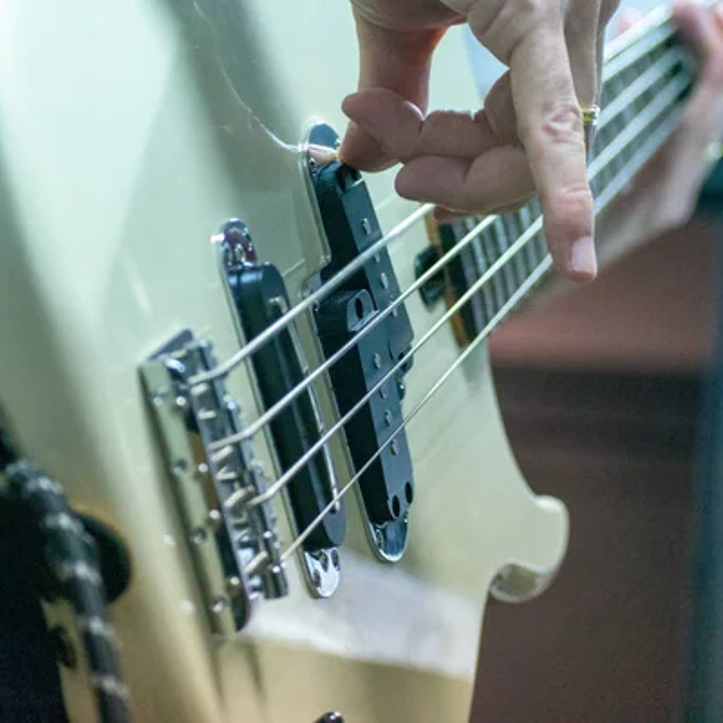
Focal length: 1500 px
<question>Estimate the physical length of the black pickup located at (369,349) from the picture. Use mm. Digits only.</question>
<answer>113</answer>
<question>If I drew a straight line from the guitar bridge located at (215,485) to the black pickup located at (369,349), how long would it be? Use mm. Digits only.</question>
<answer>97</answer>
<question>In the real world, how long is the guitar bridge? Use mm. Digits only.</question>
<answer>74</answer>
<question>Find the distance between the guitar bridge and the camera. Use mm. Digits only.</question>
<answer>388</answer>
